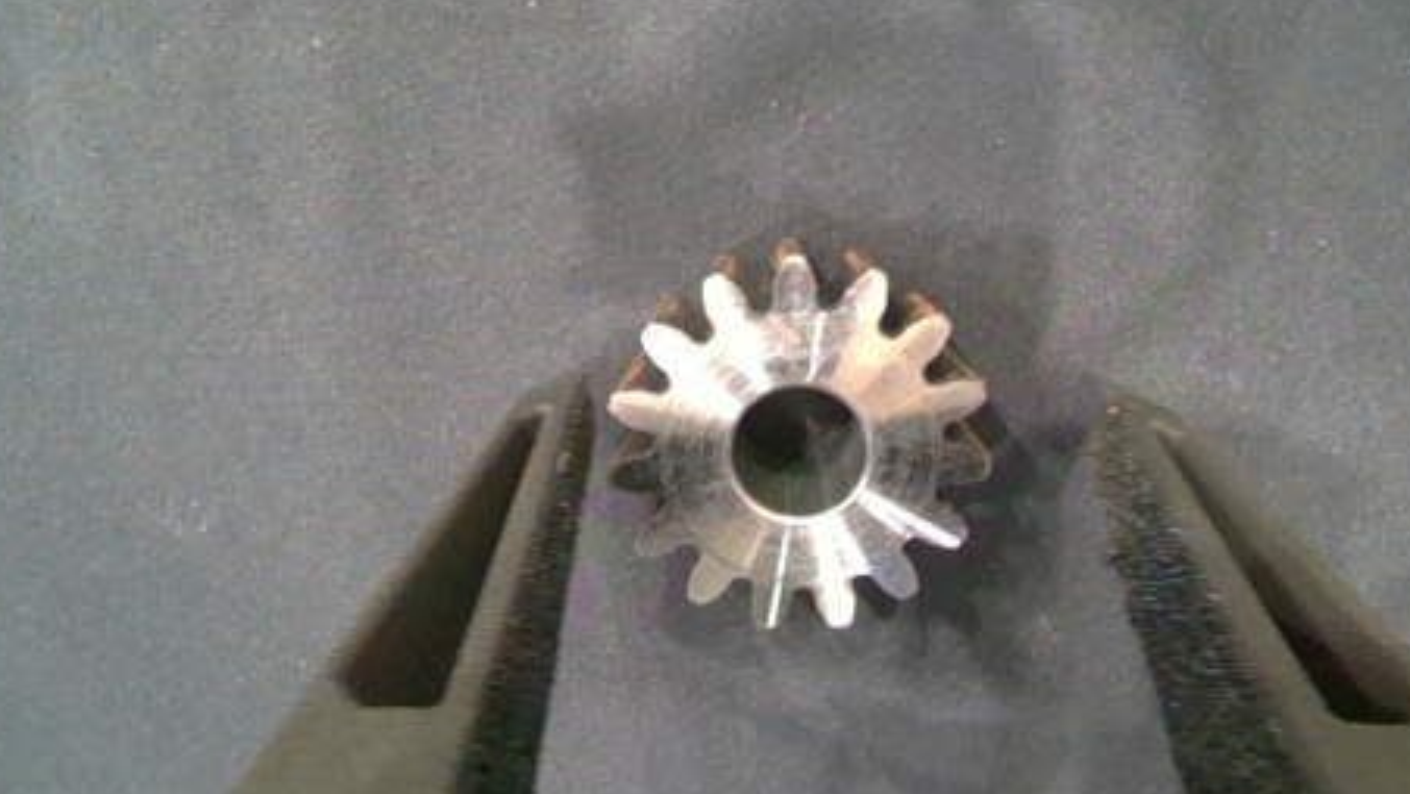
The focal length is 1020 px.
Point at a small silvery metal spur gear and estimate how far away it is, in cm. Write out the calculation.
Pixel: (761, 379)
Endpoints: (697, 547), (926, 304)
Apparent size = sqrt((926 - 697)^2 + (547 - 304)^2) = 334 px
Actual size: about 3.8 cm
Distance = focal length * actual size / apparent size = 1020 * 3.8 / 334 = 11.6 cm
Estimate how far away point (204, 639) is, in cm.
14.4
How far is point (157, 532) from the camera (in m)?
0.140
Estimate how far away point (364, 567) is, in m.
0.141
